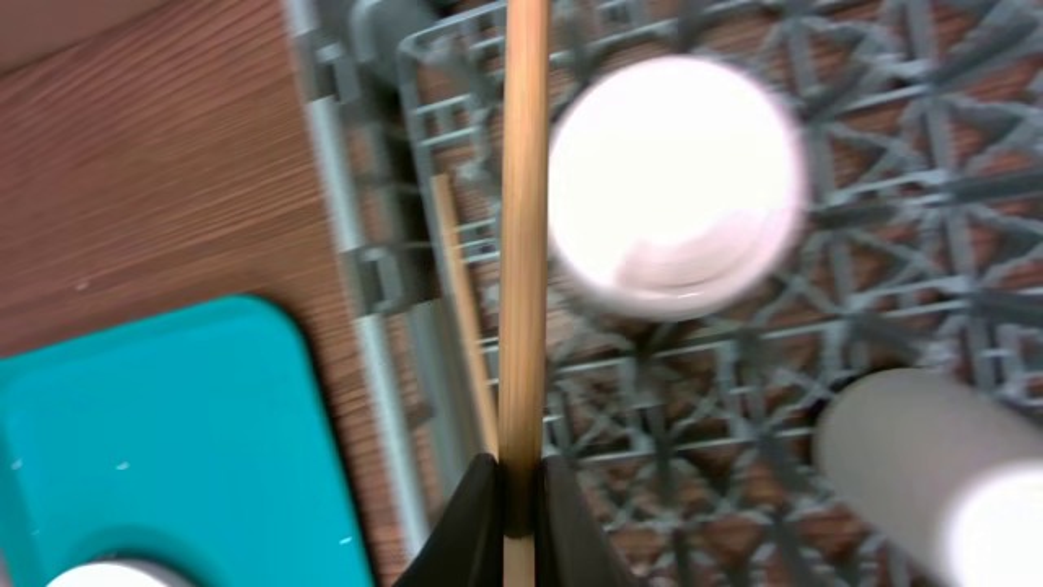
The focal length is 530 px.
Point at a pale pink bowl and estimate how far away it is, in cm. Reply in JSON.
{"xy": [677, 180], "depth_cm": 20.1}
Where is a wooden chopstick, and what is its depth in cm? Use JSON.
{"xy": [523, 196], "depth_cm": 8.3}
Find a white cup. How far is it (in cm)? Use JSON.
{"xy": [937, 475], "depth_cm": 18.0}
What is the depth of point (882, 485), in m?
0.201
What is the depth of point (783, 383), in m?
0.274
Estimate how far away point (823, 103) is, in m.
0.256
